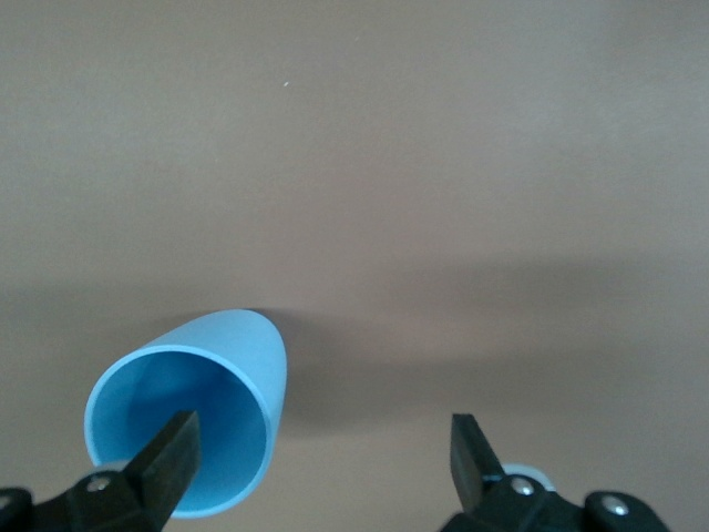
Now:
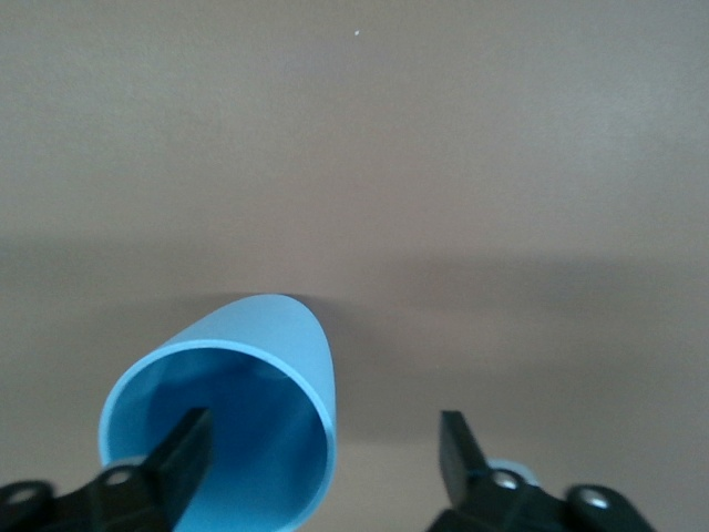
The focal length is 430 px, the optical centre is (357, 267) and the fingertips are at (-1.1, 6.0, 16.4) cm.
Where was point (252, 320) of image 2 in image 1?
[214, 331]
